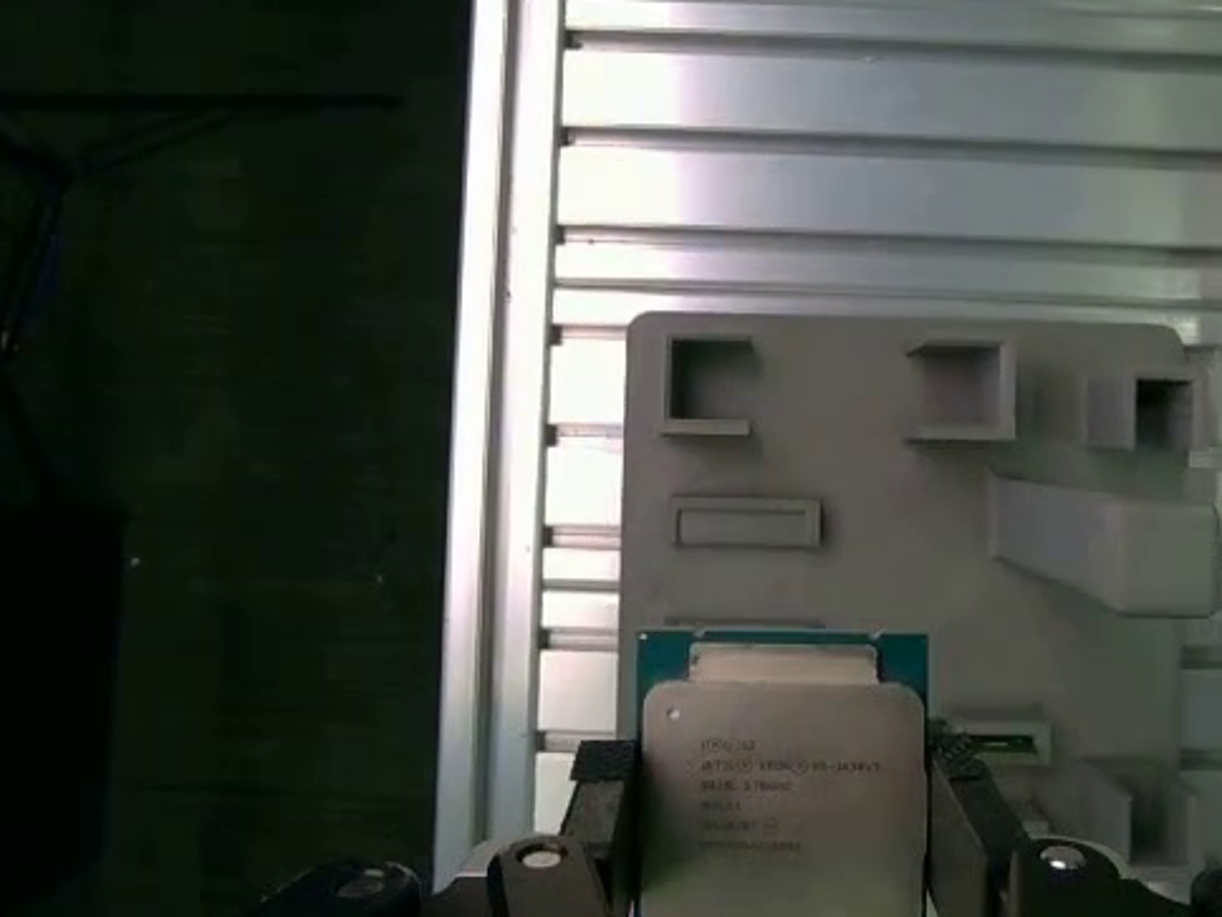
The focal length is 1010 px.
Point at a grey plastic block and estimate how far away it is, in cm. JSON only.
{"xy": [1142, 554], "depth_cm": 25.0}
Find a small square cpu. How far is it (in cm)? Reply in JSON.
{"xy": [783, 741], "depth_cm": 15.0}
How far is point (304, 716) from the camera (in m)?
1.220
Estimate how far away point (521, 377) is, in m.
0.399
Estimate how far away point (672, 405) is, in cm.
36.4
